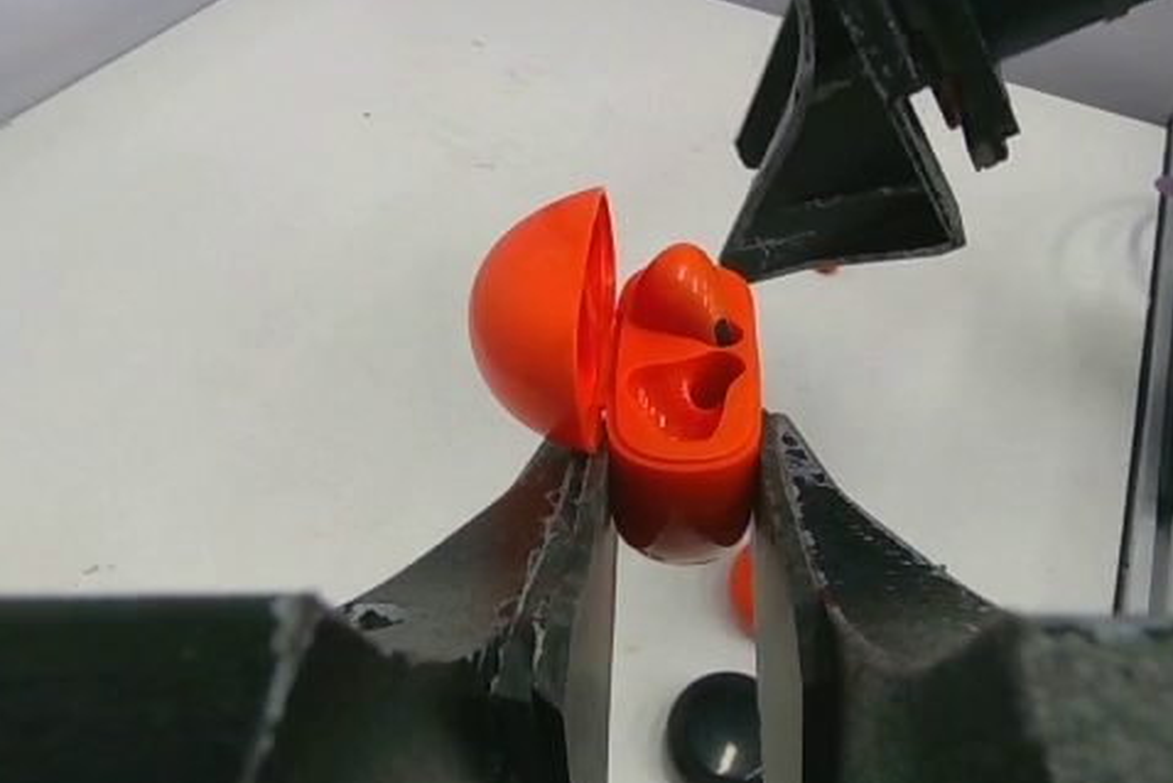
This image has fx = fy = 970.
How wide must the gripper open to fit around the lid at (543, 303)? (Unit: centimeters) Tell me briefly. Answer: The real-world width of the lid at (543, 303) is close to 2.0 cm.
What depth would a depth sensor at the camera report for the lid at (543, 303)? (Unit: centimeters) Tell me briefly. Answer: From the lens, the lid at (543, 303) is about 12.0 cm away.
